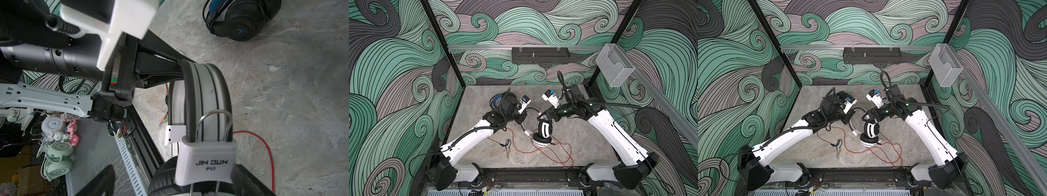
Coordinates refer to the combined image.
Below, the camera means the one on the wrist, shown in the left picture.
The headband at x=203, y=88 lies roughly 6 cm from the fingertips.
